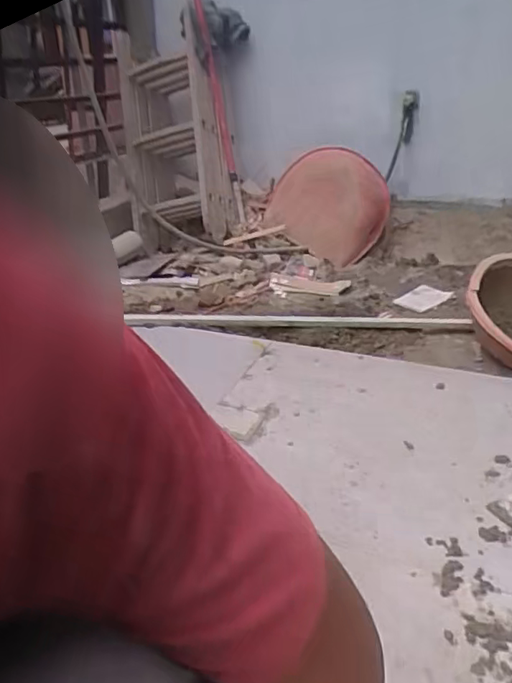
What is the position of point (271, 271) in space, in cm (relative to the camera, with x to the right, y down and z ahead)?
(5.1, -22.8, 181.5)

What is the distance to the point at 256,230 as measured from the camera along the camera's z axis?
5.932 ft

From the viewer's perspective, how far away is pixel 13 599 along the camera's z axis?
0.164 metres

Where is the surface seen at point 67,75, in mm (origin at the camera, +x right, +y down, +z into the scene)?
(-552, -780, 1636)

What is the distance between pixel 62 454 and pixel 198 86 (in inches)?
68.26

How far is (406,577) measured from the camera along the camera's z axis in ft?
2.434

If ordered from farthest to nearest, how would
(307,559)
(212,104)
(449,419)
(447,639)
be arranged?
(212,104) > (449,419) > (447,639) > (307,559)

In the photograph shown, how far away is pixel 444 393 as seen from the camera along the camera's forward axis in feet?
3.730

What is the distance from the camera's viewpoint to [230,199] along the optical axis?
1.822 meters

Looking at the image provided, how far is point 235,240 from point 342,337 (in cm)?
58.1

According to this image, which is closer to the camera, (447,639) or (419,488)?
(447,639)

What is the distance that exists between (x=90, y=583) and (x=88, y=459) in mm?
43

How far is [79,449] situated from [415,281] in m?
1.809

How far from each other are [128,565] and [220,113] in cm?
170.7

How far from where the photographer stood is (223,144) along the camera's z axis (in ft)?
5.780

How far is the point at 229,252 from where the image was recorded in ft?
6.008

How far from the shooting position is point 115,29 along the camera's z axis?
1.603m

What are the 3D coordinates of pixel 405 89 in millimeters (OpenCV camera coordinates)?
(448, -756, 1675)

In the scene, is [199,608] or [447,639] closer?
[199,608]

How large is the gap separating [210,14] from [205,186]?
1.619ft

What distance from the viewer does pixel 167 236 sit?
1.841 m

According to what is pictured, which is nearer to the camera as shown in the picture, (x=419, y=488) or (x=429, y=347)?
(x=419, y=488)

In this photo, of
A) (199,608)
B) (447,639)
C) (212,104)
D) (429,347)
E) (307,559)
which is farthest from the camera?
(212,104)
